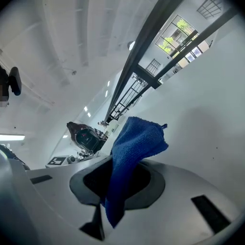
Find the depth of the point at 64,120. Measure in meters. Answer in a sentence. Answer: The camera is separated from the point at 64,120 by 2.9 meters.
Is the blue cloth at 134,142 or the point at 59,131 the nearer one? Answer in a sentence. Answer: Of the blue cloth at 134,142 and the point at 59,131, the lower depth value goes to the blue cloth at 134,142.
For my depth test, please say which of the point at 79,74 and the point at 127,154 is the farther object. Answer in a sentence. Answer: Comparing the point at 79,74 with the point at 127,154, the object at greater depth is the point at 79,74.
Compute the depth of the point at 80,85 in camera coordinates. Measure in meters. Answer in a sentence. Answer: The camera is separated from the point at 80,85 by 3.1 meters.
